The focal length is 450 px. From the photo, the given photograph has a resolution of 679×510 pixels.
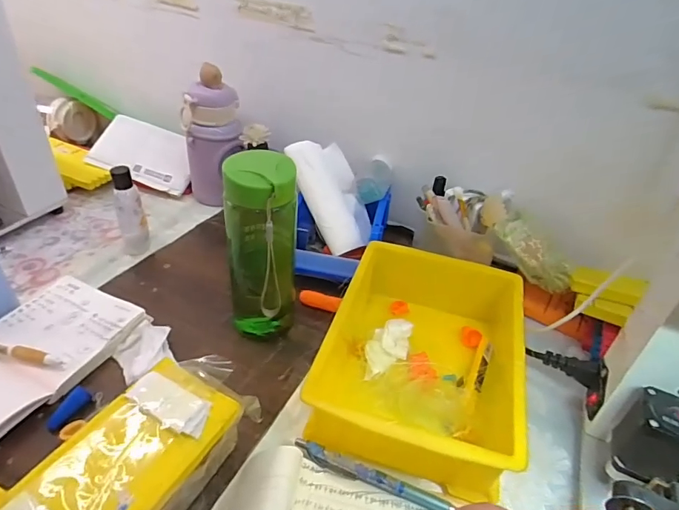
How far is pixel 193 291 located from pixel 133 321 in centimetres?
8.5

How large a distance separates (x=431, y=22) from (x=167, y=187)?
49.4 cm

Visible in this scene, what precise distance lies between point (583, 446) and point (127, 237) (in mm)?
570

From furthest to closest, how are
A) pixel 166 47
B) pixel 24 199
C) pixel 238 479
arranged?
pixel 166 47, pixel 24 199, pixel 238 479

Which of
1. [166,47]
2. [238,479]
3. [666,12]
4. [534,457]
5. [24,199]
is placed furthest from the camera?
[166,47]

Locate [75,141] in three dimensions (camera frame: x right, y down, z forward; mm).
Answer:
(-494, -213, 846)

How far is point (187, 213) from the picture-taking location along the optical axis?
0.696m

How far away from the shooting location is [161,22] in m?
0.744

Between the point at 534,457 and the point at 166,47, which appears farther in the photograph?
the point at 166,47

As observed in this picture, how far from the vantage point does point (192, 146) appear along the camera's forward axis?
2.176 feet

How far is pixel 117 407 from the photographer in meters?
0.323

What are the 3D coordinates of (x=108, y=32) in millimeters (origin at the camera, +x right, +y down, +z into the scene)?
(-398, -383, 779)

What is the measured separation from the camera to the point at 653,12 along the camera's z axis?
46.9cm

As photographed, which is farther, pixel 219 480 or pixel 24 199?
pixel 24 199

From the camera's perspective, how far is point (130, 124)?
76.5cm

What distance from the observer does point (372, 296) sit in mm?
552

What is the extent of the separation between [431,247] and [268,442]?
303 mm

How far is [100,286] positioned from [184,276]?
0.099 m

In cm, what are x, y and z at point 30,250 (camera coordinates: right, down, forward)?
(-41.5, -0.5, 60.4)

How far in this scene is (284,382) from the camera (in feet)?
1.515

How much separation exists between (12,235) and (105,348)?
285 mm

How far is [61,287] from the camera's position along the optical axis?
20.83 inches

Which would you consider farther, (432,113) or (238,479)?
(432,113)
